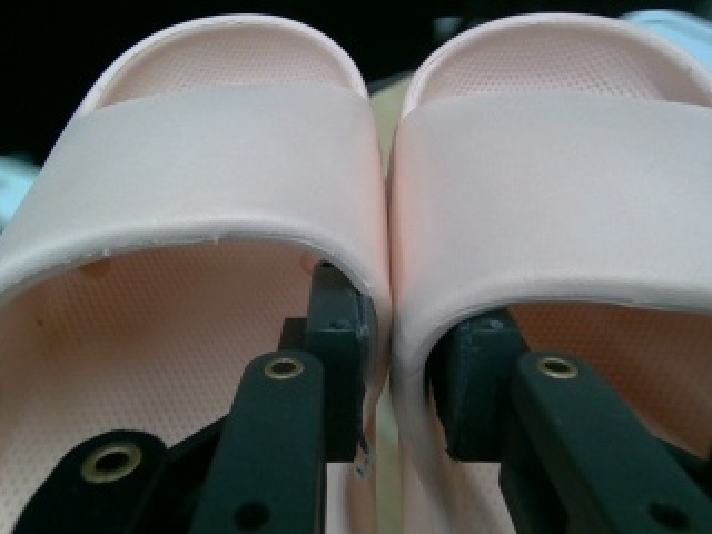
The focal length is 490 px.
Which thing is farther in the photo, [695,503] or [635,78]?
[635,78]

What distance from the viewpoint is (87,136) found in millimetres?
102

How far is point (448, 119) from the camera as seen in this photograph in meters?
0.12

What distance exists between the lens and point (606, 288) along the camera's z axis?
73 mm

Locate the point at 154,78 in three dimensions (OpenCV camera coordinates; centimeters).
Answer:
(-7.0, -6.6, 16.7)

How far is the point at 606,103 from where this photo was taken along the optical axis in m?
0.11

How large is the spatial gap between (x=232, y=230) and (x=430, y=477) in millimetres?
62

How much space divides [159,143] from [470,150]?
0.06m

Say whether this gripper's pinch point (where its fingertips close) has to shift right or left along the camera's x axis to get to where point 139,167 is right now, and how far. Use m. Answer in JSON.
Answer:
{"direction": "left", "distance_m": 0.049}

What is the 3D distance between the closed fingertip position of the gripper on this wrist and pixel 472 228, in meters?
0.03

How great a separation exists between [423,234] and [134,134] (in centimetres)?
6.2

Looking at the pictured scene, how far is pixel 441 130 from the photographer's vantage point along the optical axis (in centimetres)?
11.5

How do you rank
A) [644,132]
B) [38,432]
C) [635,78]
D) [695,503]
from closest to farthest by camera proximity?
1. [695,503]
2. [644,132]
3. [38,432]
4. [635,78]

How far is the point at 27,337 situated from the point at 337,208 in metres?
0.09

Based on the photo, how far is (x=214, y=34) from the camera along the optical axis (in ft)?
0.55

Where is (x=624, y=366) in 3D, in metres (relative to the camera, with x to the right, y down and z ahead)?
(0.079, 0.029, 0.142)

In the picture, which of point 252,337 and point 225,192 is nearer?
point 225,192

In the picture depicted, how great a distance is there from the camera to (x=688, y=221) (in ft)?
0.26

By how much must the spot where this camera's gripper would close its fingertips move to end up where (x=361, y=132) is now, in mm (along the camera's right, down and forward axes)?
(-7, -40, 9)

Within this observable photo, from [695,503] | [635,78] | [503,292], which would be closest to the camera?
[695,503]

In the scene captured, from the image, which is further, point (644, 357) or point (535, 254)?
point (644, 357)

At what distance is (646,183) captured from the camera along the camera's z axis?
87 millimetres

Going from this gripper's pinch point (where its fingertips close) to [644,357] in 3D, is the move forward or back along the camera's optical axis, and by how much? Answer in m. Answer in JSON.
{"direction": "forward", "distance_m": 0.026}

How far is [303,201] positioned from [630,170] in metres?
0.06

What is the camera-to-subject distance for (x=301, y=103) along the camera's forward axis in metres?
0.11

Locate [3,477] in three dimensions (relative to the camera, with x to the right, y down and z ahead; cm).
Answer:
(-7.9, 4.7, 10.7)

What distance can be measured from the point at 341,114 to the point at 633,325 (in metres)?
0.10
